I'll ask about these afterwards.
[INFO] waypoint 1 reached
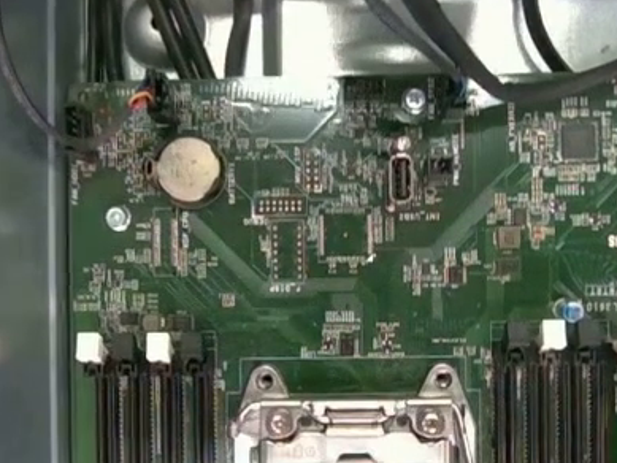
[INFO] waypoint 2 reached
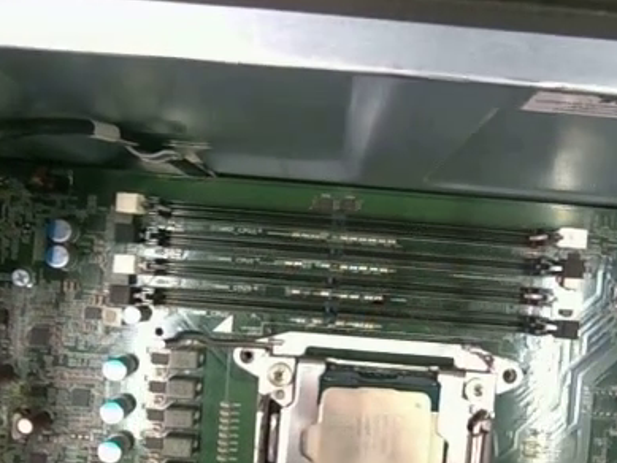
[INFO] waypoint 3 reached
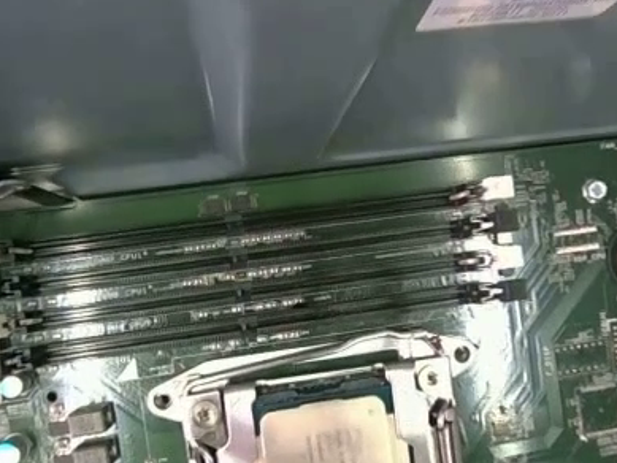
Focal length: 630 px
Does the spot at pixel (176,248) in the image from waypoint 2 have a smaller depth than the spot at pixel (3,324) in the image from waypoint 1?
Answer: Nope
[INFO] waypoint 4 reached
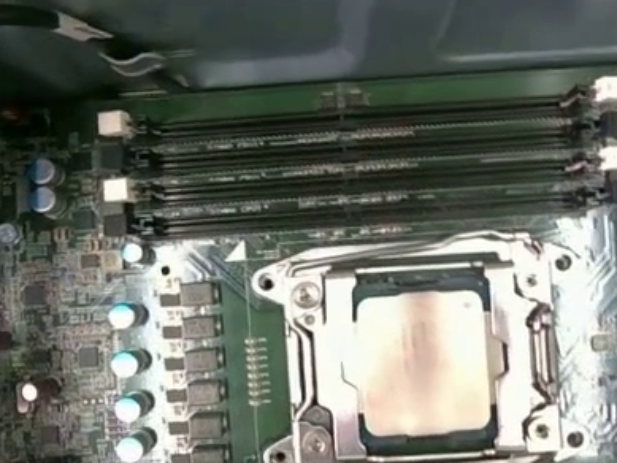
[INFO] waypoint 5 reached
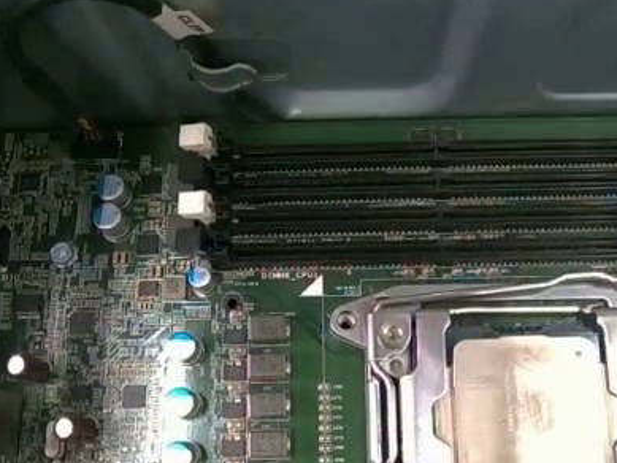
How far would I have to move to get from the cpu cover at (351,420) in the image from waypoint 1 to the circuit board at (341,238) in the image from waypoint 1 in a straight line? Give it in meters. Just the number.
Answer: 0.057
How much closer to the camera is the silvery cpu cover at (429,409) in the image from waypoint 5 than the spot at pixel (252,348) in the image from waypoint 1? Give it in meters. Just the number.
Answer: 0.037
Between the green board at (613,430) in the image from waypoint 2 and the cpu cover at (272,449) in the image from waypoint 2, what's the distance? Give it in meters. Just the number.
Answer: 0.123
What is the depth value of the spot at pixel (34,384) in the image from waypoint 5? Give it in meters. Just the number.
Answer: 0.172
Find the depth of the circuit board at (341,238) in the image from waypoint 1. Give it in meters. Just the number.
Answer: 0.200
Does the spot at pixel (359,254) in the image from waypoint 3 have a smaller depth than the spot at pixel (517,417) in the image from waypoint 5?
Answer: Nope
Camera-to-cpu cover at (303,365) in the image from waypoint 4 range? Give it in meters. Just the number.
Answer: 0.192
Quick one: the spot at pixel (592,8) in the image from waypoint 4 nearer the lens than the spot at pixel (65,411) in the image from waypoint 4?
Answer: Yep
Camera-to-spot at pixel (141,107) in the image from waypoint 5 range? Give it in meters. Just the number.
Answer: 0.191
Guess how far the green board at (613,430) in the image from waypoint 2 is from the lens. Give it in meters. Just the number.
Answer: 0.218
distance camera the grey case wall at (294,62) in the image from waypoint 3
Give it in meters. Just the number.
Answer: 0.105
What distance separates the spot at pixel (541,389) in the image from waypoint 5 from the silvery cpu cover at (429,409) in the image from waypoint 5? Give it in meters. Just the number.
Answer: 0.030
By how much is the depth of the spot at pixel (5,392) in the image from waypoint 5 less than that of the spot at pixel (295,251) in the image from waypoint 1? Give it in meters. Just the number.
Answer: 0.038
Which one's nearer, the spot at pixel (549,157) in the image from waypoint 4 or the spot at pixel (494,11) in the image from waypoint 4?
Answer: spot at pixel (494,11) in the image from waypoint 4
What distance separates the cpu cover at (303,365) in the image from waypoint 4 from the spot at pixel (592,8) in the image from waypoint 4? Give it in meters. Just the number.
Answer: 0.128
